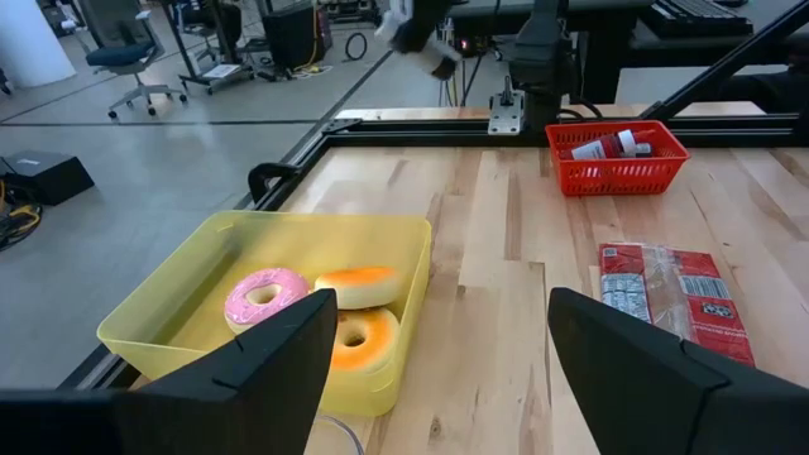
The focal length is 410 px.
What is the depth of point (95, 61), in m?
3.47
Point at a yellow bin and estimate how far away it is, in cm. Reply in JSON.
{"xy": [164, 327], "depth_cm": 39.3}
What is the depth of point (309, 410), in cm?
8.6
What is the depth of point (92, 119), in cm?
398.6
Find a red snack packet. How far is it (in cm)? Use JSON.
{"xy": [664, 286], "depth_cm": 37.5}
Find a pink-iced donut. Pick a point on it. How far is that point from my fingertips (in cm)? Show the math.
Where the fingertips would meet: pixel (446, 303), depth ≈ 11.0 cm
Pink-iced donut: pixel (273, 288), depth ≈ 41.1 cm
Forward = object depth - fingertip depth = 41.1 - 11.0 = 30.1 cm
Right of the fingertips ≈ -14.5 cm
Down from the fingertips ≈ 3.9 cm
Distance = √(forward² + right² + down²) = √(30.1² + (-14.5)² + 3.9²) = 33.6 cm
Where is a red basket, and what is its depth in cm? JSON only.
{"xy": [625, 176], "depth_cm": 49.9}
